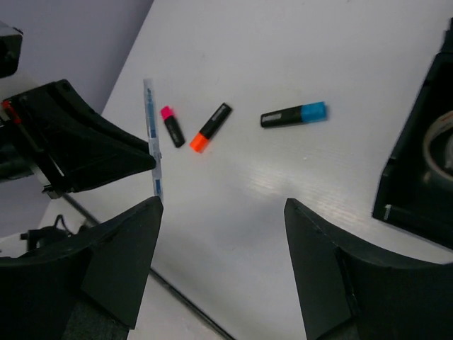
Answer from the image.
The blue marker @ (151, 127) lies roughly 5 inches from the fingertips.
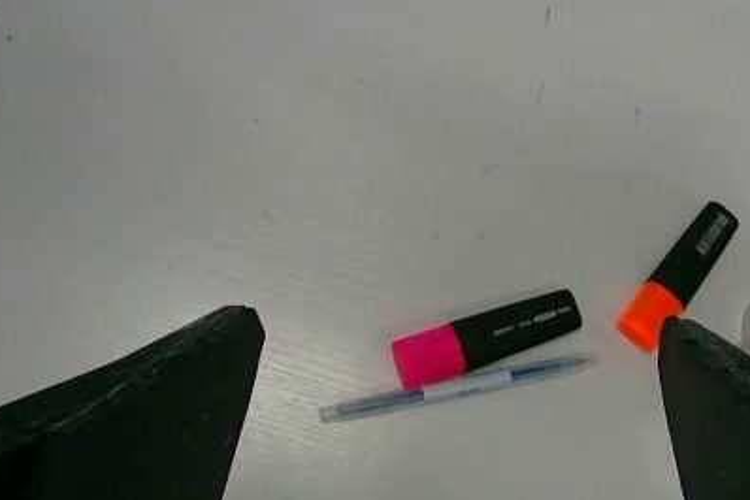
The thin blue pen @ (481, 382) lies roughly 10 inches from the fingertips.
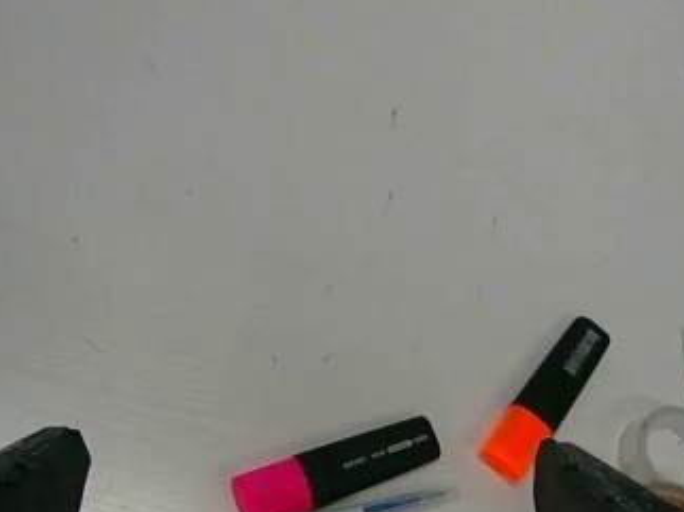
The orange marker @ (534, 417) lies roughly 12 inches from the fingertips.
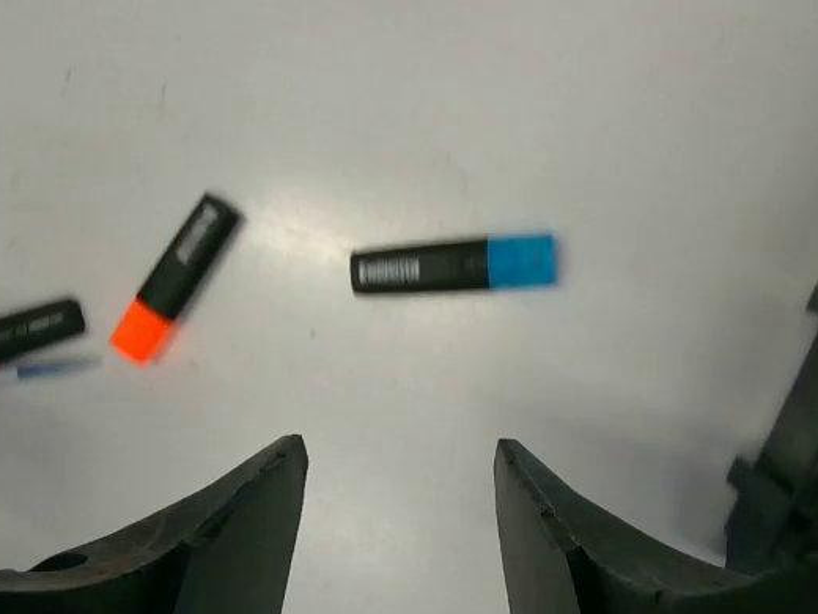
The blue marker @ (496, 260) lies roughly 7 inches from the fingertips.
